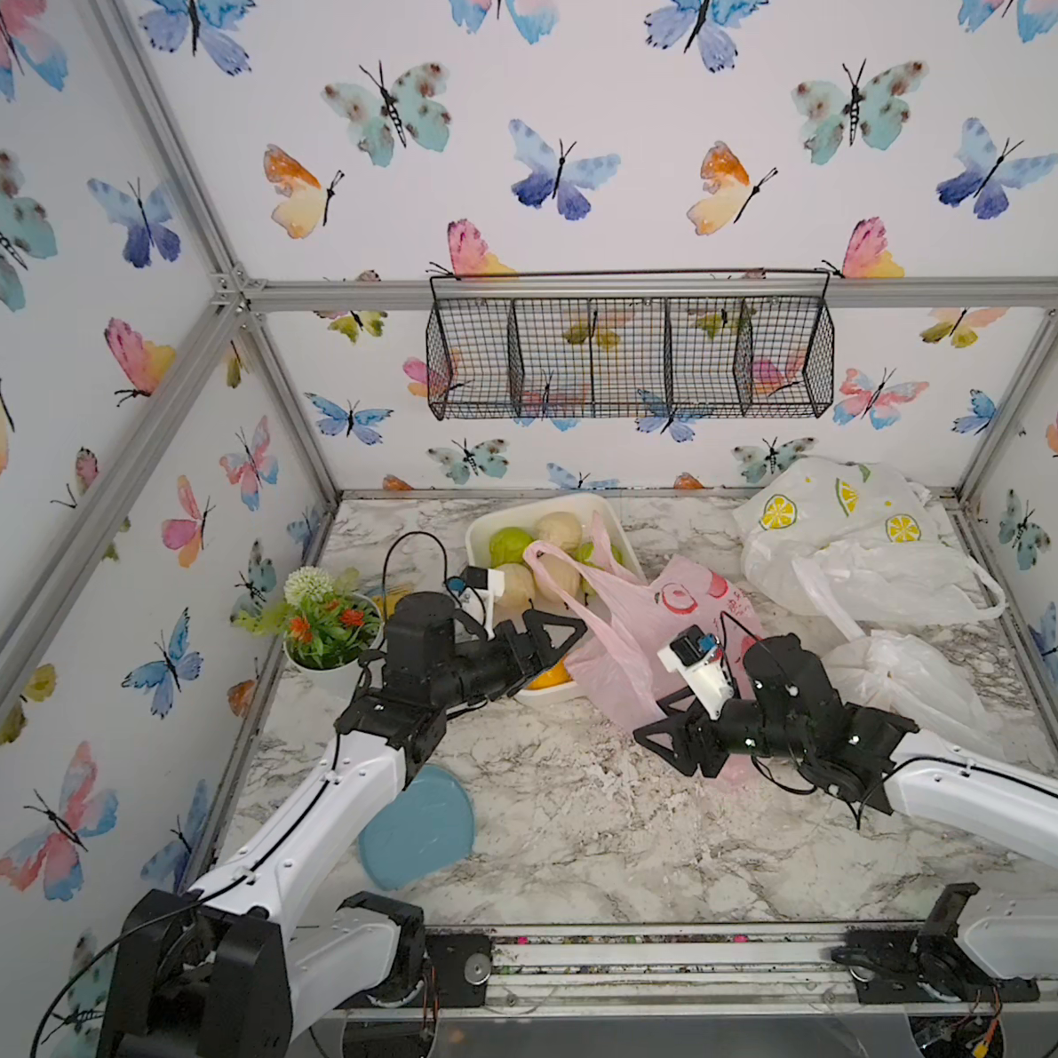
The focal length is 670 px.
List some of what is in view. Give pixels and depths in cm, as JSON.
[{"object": "black wire mesh basket", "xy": [763, 343], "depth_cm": 99.5}]
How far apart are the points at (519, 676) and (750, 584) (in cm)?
50.1
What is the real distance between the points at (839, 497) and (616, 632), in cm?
53.3
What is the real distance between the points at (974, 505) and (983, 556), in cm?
11.1
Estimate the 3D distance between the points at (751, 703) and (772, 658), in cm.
8.4
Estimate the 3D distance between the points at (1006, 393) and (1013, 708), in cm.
51.1
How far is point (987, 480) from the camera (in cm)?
121.6
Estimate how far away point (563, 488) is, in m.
1.271
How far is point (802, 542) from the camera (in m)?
1.060
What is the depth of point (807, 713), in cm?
61.1
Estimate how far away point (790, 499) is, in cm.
107.8
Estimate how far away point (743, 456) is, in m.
1.218
